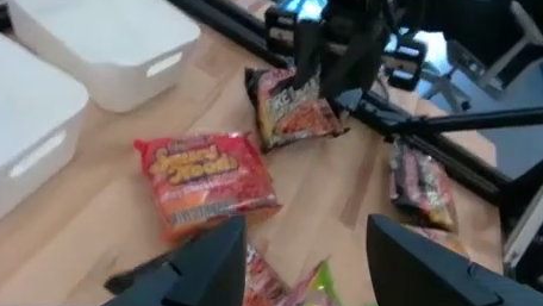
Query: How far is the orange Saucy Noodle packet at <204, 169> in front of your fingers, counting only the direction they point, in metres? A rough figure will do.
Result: 0.28 m
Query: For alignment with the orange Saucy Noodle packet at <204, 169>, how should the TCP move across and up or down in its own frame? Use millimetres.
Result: Left: 80 mm; down: 85 mm
